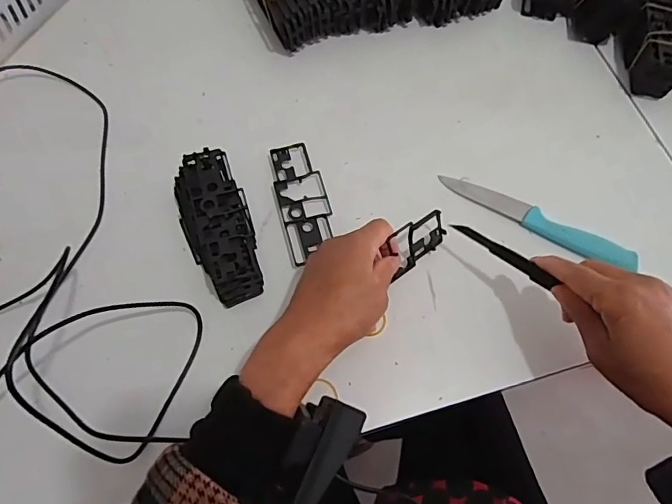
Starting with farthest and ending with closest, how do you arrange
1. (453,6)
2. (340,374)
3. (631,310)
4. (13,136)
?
(453,6) → (13,136) → (340,374) → (631,310)

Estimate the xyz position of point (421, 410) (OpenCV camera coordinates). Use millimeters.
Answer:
(66, 123, 379)

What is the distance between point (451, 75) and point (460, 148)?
3.69 inches

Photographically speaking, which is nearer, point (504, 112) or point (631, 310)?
point (631, 310)

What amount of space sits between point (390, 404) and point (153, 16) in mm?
484

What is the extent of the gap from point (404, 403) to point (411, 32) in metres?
0.401

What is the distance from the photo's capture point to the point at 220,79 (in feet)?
1.674

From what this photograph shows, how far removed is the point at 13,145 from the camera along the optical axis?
0.459 metres

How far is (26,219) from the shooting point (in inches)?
16.98

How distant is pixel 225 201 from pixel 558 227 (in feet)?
0.959

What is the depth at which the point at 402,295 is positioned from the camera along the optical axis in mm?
412

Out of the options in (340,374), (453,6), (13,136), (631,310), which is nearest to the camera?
(631,310)

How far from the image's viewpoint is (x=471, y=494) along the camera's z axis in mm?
512

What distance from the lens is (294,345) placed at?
1.000ft

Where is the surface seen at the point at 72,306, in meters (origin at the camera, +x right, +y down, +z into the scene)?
(-0.218, 0.045, 0.404)

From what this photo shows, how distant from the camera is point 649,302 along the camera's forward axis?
0.979 ft

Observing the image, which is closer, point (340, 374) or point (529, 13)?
point (340, 374)

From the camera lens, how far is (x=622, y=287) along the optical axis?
0.311 m

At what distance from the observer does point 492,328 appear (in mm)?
410

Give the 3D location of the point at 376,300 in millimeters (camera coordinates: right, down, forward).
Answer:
(29, 34, 347)

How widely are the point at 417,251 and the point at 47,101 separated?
0.387 meters

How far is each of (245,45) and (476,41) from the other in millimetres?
256
